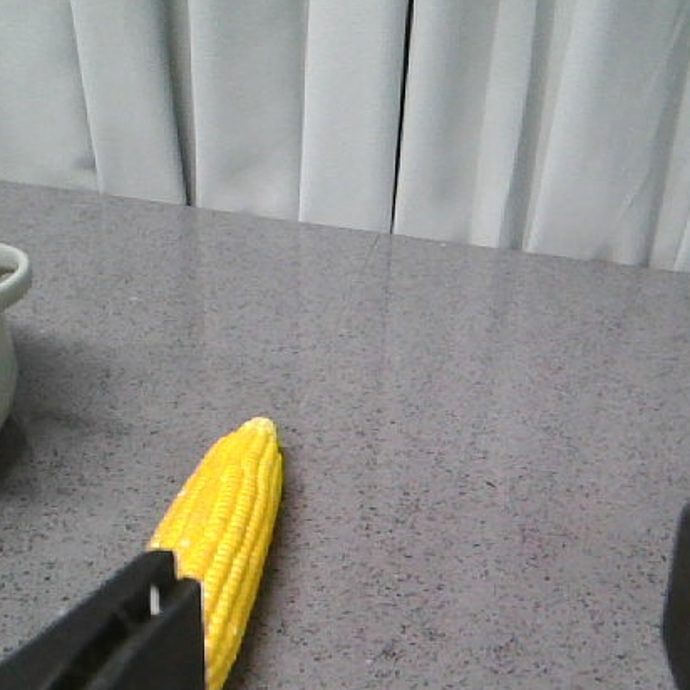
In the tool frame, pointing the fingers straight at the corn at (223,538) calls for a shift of 86 millimetres to the left and 118 millimetres down.
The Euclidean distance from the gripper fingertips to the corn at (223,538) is 255 millimetres.
